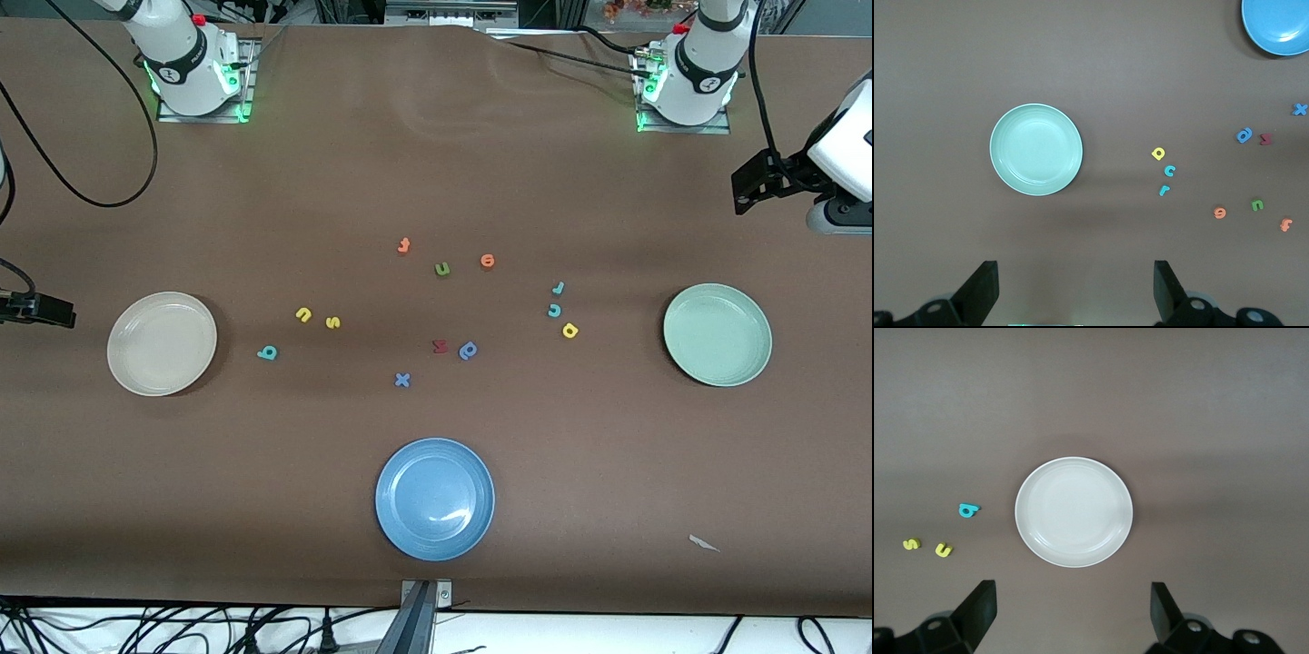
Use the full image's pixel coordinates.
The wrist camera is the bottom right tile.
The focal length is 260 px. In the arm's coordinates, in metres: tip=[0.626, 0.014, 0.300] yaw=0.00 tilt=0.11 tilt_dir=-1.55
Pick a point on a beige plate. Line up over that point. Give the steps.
Beige plate: at (1074, 512)
Where the gripper would land: (1084, 487)
Gap right in the picture ≈ -0.019 m
Gap up in the picture ≈ -0.046 m
Picture right, in the arm's axes = (cos(yaw), sin(yaw)) = (cos(0.00), sin(0.00)) = (1.000, 0.000)
Picture up, in the arm's axes = (-sin(yaw), cos(yaw)) = (0.000, 1.000)
Move = gap right * picture right + gap up * picture up = -0.019 * (1.000, 0.000) + (-0.046) * (0.000, 1.000) = (-0.019, -0.046) m
Goal = tip + move = (0.626, 0.014) + (-0.019, -0.046) = (0.607, -0.032) m
Distance to move = sqrt((-0.019)^2 + (-0.046)^2) = 0.050 m
Lined up already (within 0.02 m)? 0.050 >= 0.02, so no
